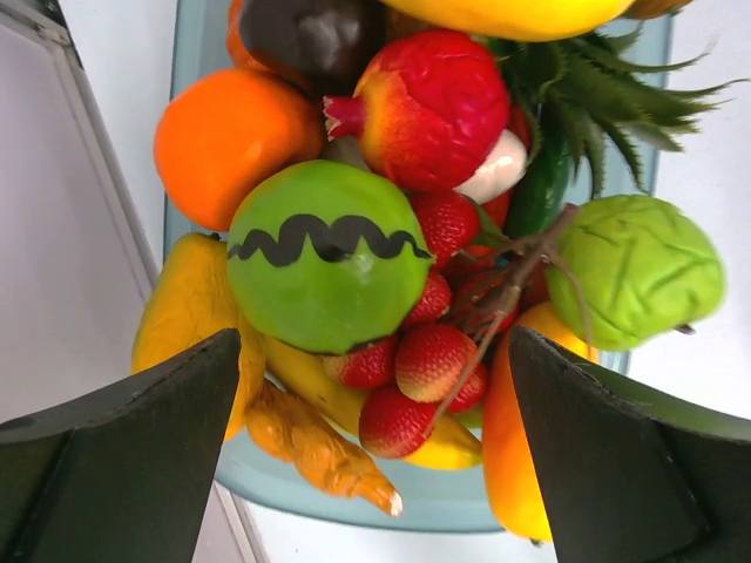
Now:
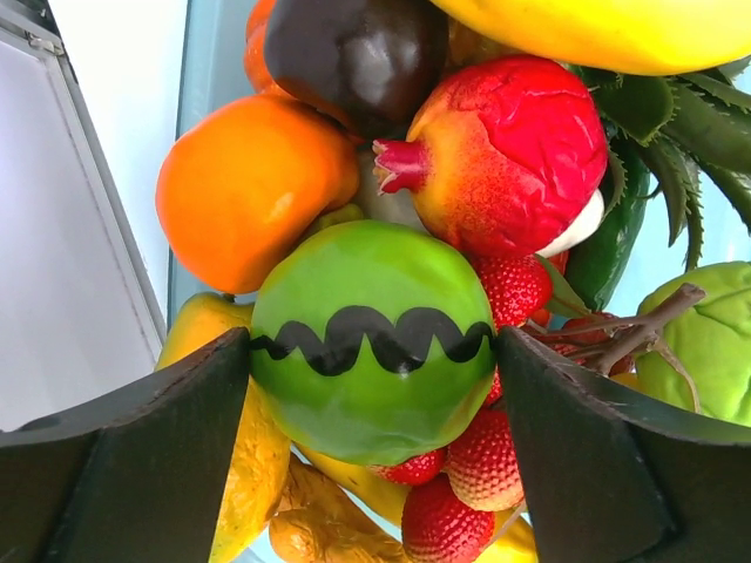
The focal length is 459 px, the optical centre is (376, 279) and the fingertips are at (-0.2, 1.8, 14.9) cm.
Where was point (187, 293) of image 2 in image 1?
[178, 237]
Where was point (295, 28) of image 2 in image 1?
[262, 9]
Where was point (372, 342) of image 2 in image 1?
[313, 239]
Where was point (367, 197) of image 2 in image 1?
[327, 151]
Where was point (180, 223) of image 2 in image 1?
[172, 167]
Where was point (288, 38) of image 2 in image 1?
[257, 16]
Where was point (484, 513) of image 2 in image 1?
[424, 404]
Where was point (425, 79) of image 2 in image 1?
[366, 50]
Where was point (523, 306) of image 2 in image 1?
[453, 235]
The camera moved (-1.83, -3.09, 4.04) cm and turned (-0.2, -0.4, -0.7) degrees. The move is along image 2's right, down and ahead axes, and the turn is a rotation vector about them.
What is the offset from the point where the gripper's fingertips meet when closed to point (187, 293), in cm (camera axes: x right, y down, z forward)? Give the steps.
Same point in image 1: (178, 237)
Lens distortion: small
Corrected for the turn = (178, 237) rotated by (0.2, 0.4, 0.7) degrees = (182, 233)
Shift in y = 233 - 293 = -60 px
Pixels from centre = 233 - 279 = -46 px
Depth = (focal length * move down - pixels from centre * move ahead) / shift = (459 * (-3.09) - (-46) * 4.04) / (-60) = (-1418.31 - (-185.84)) / (-60) = -1232.47 / (-60) = 20.5 cm
Right of the camera = (x - centre x) * depth / focal length = (187 - 376) * 20.5 / 459 = -8.4 cm
Down from the camera = (y - centre y) * depth / focal length = (293 - 279) * 20.5 / 459 = 0.6 cm
From the fingertips = (right, down, depth) - fingertips = (-8.4, 0.6, 20.5) - (-0.2, 1.8, 14.9) = (-8.2, -1.2, 5.6) cm
Would closing now pinch that exact spot? no
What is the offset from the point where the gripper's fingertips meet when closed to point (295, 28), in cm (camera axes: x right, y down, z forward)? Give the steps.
Same point in image 1: (262, 9)
Lens distortion: small
Corrected for the turn = (262, 9) rotated by (0.2, 0.4, 0.7) degrees = (268, 6)
Shift in x = 268 - 295 = -27 px
Pixels from centre = 268 - 376 = -108 px
Depth = (focal length * move right - pixels from centre * move ahead) / shift = (459 * (-1.83) - (-108) * 4.04) / (-27) = (-839.97 - (-436.32)) / (-27) = -403.65 / (-27) = 14.9 cm
Right of the camera = (x - centre x) * depth / focal length = (295 - 376) * 14.9 / 459 = -2.6 cm
Down from the camera = (y - centre y) * depth / focal length = (28 - 279) * 14.9 / 459 = -8.1 cm
From the fingertips = (right, down, depth) - fingertips = (-2.6, -8.1, 14.9) - (-0.2, 1.8, 14.9) = (-2.4, -9.9, 0.0) cm
Would closing now pinch that exact spot? no
